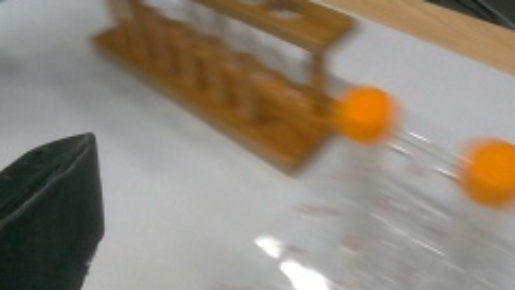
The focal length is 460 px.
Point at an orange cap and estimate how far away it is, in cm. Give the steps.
Pixel: (367, 107)
Edge pixels: (353, 140), (377, 90)
Size in the image = sqrt((377 - 353)**2 + (140 - 90)**2) = 55 px
True size ~ 2.0 cm
Depth = focal length * true size / size in the image = 460 * 2.0 / 55 = 16.7 cm
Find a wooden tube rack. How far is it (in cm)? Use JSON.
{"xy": [269, 111], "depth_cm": 32.7}
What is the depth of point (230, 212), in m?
0.284
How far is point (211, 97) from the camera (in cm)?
34.4
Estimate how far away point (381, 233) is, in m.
0.262
